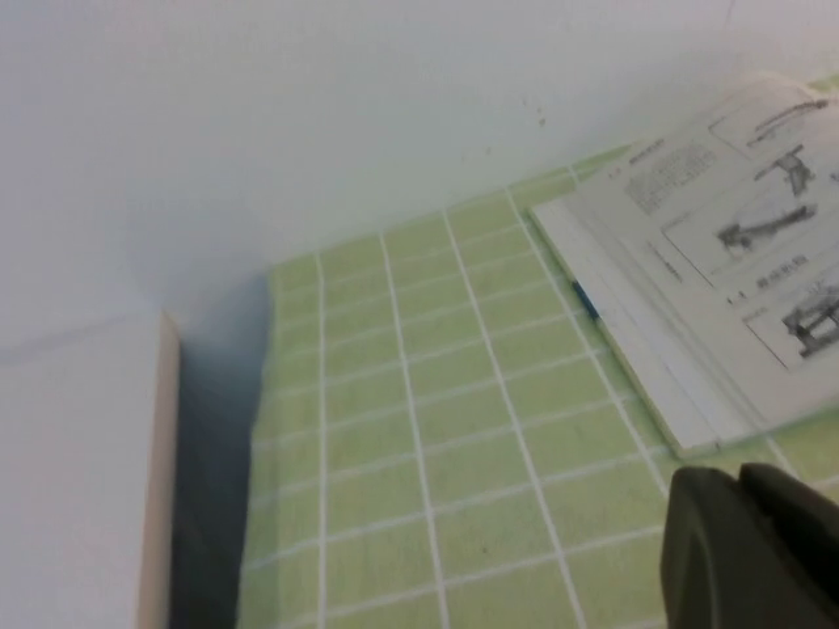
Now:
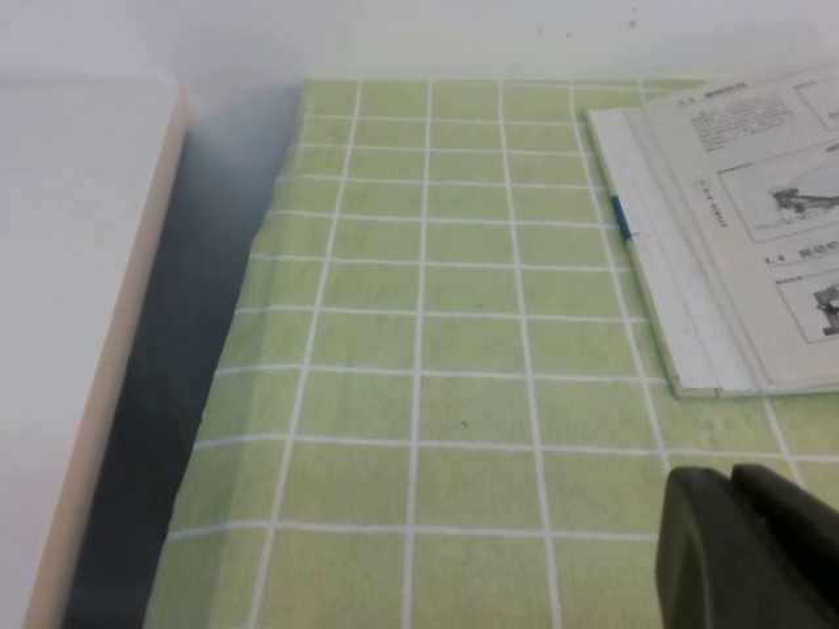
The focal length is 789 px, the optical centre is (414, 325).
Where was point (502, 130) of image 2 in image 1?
[457, 253]
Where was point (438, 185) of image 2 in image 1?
[410, 323]
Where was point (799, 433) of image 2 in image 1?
[808, 461]
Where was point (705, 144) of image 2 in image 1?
[643, 208]
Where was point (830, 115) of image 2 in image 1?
[748, 145]
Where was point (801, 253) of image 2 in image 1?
[759, 284]
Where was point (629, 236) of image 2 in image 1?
[597, 316]
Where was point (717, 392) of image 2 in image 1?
[717, 444]
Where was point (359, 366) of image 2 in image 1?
[373, 523]
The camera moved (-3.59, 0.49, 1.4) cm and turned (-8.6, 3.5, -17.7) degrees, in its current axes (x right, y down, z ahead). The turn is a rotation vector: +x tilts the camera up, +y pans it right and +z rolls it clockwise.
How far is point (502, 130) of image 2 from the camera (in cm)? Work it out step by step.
In image 1: (457, 253)
Lens distortion: small
With the camera's turn undone = (457, 253) rotated by (8.6, -3.5, 17.7) degrees = (449, 143)
Parallax in x = 449 − 502 = -53 px
Pixels from centre = 449 − 414 = 35 px
Depth = (focal length × move right − pixels from centre × move ahead) ÷ parallax = (789 × (-3.59) − 35 × 1.4) ÷ (-53) = (-2832.51 − 49) ÷ (-53) = -2881.51 ÷ (-53) = 54.4 cm
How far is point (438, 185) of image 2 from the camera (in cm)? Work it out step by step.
In image 1: (410, 323)
Lens distortion: small
With the camera's turn undone = (410, 323) rotated by (8.6, -3.5, 17.7) degrees = (381, 197)
Parallax in x = 381 − 438 = -57 px
Pixels from centre = 381 − 414 = -33 px
Depth = (focal length × move right − pixels from centre × move ahead) ÷ parallax = (789 × (-3.59) − (-33) × 1.4) ÷ (-57) = (-2832.51 − (-46.2)) ÷ (-57) = -2786.31 ÷ (-57) = 48.9 cm
